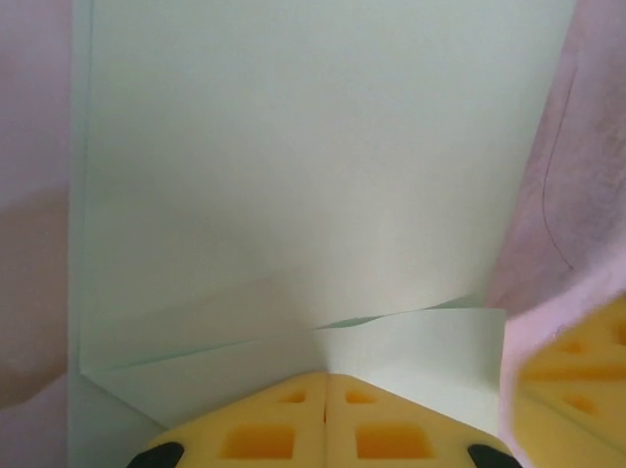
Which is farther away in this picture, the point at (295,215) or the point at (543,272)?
the point at (543,272)
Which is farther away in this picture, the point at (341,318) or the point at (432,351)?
the point at (432,351)
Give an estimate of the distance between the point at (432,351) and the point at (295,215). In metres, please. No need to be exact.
about 0.06 meters
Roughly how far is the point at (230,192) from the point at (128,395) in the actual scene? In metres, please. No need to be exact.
about 0.03 meters
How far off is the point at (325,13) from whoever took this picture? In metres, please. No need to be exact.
about 0.07 meters
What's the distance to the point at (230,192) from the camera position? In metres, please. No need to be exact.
about 0.07 meters
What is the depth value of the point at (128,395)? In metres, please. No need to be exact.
about 0.07 meters
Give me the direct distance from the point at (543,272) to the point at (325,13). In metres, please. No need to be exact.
about 0.11 meters
